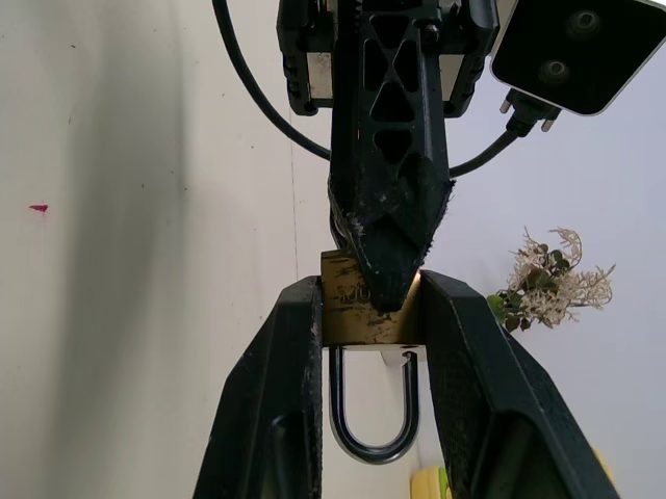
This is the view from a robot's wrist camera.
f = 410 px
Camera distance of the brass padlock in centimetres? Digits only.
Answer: 8.9
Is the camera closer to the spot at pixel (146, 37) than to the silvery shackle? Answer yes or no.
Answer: no
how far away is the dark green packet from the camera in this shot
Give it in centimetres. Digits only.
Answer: no dark green packet visible
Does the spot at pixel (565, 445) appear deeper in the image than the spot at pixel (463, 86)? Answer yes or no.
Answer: no
